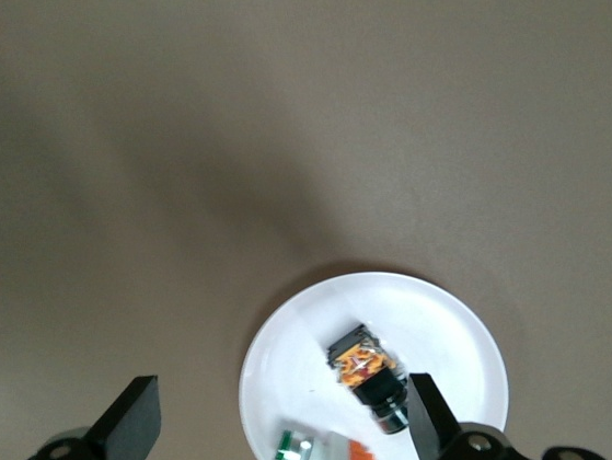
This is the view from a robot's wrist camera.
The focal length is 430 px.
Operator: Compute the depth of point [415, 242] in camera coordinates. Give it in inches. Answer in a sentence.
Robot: Point [415, 242] is at a depth of 11.6in.
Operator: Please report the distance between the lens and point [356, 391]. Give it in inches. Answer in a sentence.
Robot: Point [356, 391] sits 11.0in from the camera.
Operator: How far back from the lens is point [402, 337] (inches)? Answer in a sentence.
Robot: The camera depth at point [402, 337] is 11.8in.
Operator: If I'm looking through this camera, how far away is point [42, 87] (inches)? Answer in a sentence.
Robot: Measured from the camera, point [42, 87] is 11.6in away.
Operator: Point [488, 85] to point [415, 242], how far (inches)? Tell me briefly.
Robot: Straight-line distance, point [488, 85] to point [415, 242]: 4.5in.
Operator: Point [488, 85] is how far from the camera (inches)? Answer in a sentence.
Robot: The camera depth at point [488, 85] is 10.9in.
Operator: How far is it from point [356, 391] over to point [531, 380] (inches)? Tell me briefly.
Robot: Straight-line distance, point [356, 391] to point [531, 380]: 5.2in.
